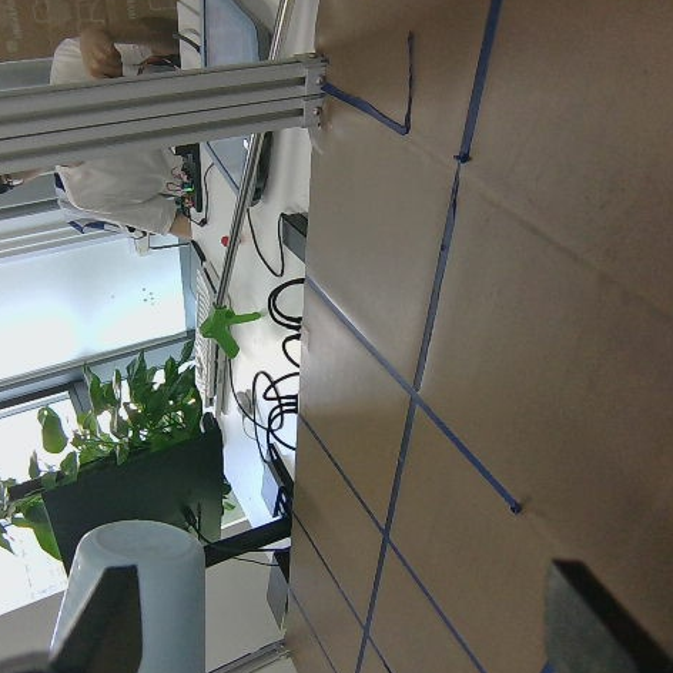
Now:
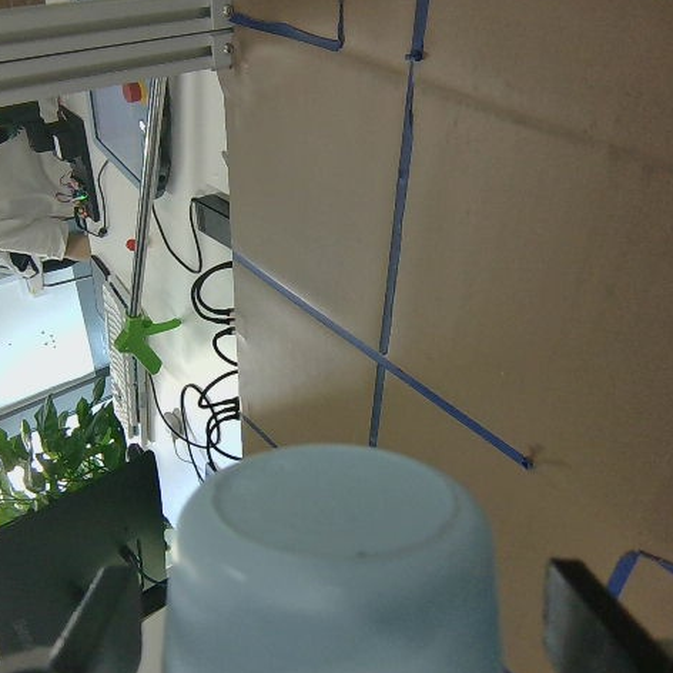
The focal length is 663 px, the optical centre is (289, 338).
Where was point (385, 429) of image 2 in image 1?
[411, 454]
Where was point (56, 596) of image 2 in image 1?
hidden
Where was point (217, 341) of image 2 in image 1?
[286, 344]
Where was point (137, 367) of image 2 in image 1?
[218, 348]
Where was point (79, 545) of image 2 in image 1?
[147, 499]
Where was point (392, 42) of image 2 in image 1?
[446, 141]
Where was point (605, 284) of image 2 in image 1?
[587, 378]
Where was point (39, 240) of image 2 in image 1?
[148, 216]
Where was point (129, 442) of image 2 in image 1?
[204, 410]
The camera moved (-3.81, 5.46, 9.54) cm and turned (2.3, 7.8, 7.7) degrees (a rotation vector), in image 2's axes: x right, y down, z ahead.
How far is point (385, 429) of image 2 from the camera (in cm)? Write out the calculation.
Same point in image 1: (411, 454)
Lens distortion: small
With the camera's turn undone = (411, 454) rotated by (-2.3, -7.8, -7.7) degrees = (336, 468)
Parallax in x = 336 − 385 = -49 px
Pixels from centre = 336 − 289 = 47 px
Depth = (focal length × move right − pixels from centre × move ahead) ÷ parallax = (663 × (-3.81) − 47 × 9.54) ÷ (-49) = (-2526.03 − 448.38) ÷ (-49) = -2974.41 ÷ (-49) = 60.7 cm
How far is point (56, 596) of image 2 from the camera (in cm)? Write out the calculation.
Same point in image 1: hidden, so can't triangulate
Depth ≈ 106.7 cm
